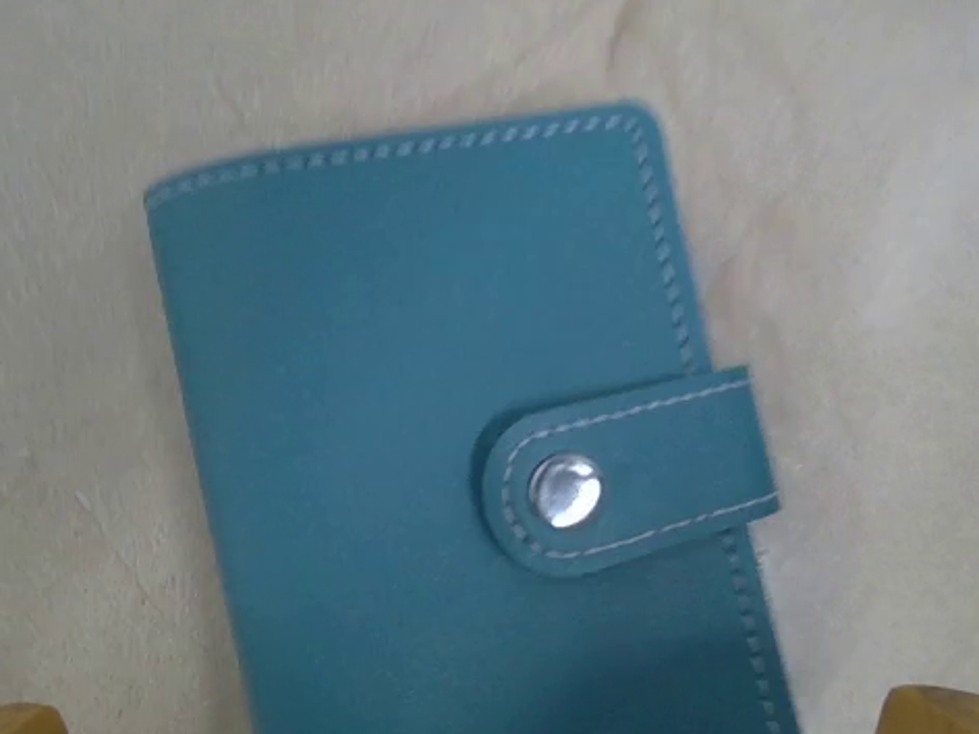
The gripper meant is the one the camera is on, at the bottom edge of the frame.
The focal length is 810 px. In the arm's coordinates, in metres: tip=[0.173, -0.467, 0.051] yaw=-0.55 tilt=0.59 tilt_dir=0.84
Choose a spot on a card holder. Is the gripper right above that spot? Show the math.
Card holder: at (465, 523)
Going straight down, the gripper lands at: (452, 707)
Offset right in the image ~ 0.001 m
Offset up in the image ~ 0.024 m
Image right, in the arm's axes = (cos(yaw), sin(yaw)) = (cos(-0.55), sin(-0.55)) = (0.853, -0.523)
Image up, in the arm's axes = (-sin(yaw), cos(yaw)) = (0.523, 0.853)
Move = offset right * image right + offset up * image up = 0.001 * (0.853, -0.523) + 0.024 * (0.523, 0.853) = (0.013, 0.020) m
Target = tip + move = (0.173, -0.467) + (0.013, 0.020) = (0.186, -0.447) m
Distance to move = sqrt(0.013**2 + 0.020**2) = 0.024 m
Lined up (within 0.02 m)? 0.024 >= 0.02, so no
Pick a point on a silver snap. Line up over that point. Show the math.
Silver snap: at (565, 490)
Going straight down, the gripper lands at: (452, 707)
Offset right in the image ~ 0.014 m
Offset up in the image ~ 0.029 m
Image right, in the arm's axes = (cos(yaw), sin(yaw)) = (cos(-0.55), sin(-0.55)) = (0.853, -0.523)
Image up, in the arm's axes = (-sin(yaw), cos(yaw)) = (0.523, 0.853)
Move = offset right * image right + offset up * image up = 0.014 * (0.853, -0.523) + 0.029 * (0.523, 0.853) = (0.027, 0.017) m
Target = tip + move = (0.173, -0.467) + (0.027, 0.017) = (0.200, -0.450) m
Distance to move = sqrt(0.027**2 + 0.017**2) = 0.032 m
Already lined up (within 0.02 m)? 0.032 >= 0.02, so no
